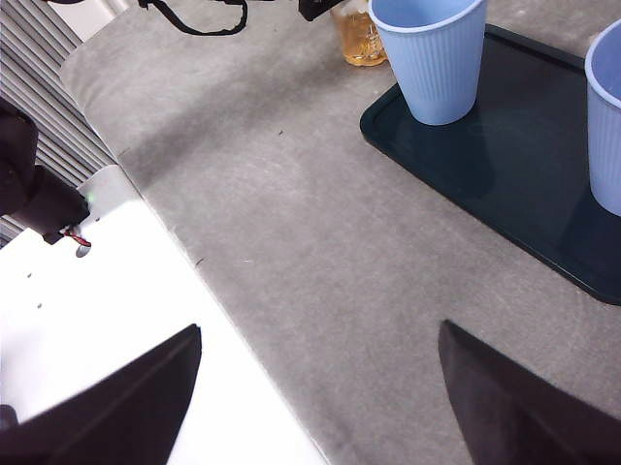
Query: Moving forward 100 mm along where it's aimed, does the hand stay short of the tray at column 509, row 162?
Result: Yep.
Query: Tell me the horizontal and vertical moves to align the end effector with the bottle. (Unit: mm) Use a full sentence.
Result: Pointing the fingers straight at the bottle calls for a shift of 42 mm right and 89 mm up.
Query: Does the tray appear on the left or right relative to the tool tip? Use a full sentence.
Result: Compared with the jaws, the tray is off to the right.
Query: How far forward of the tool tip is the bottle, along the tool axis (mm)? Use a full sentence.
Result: Projected onto the approach axis, the distance from the fingertips to the bottle comes to 358 mm.
